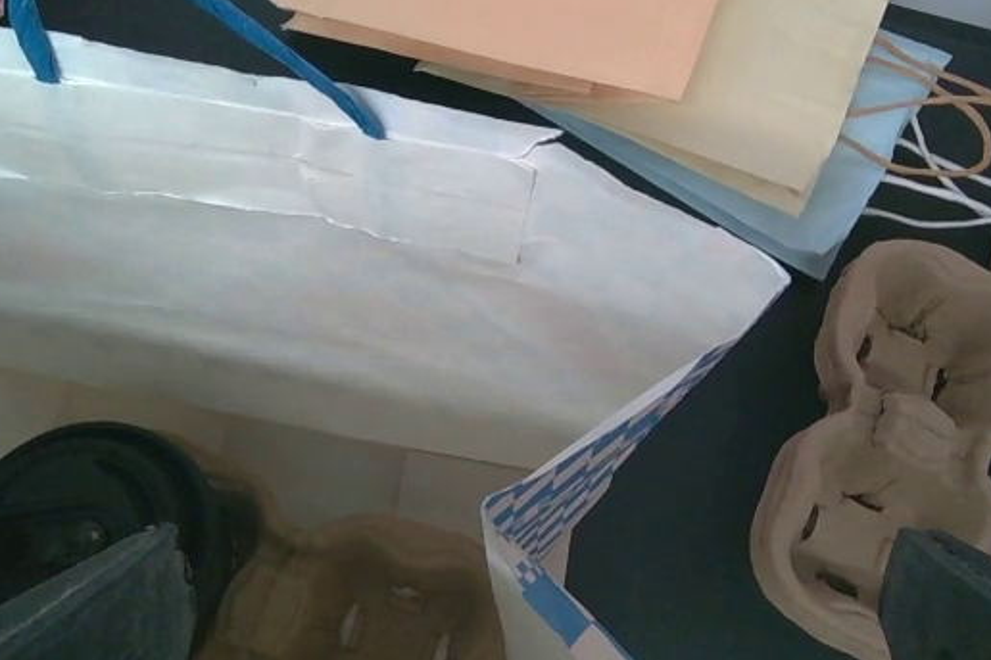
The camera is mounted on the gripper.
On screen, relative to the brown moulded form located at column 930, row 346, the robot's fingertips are lower.
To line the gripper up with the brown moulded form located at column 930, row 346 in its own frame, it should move 9 inches right and 5 inches down.
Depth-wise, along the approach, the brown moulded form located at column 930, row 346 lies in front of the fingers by 12 inches.
